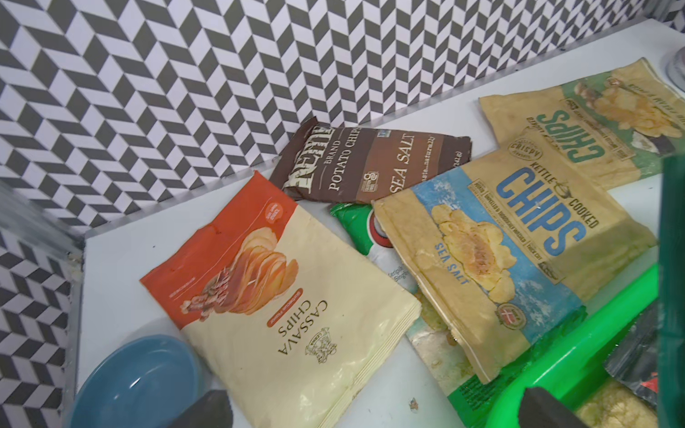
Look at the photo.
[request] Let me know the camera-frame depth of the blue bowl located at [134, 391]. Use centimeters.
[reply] Maybe 33.0 cm.
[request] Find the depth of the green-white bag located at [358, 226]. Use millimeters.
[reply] Somewhere near 368 mm.
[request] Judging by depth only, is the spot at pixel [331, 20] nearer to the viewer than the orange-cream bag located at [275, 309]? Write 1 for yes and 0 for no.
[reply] 0
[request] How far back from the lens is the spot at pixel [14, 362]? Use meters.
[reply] Its depth is about 0.340 m.
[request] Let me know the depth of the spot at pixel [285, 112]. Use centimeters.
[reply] Approximately 46.7 cm.
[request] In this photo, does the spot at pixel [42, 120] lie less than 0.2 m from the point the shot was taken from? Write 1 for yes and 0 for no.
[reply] 0
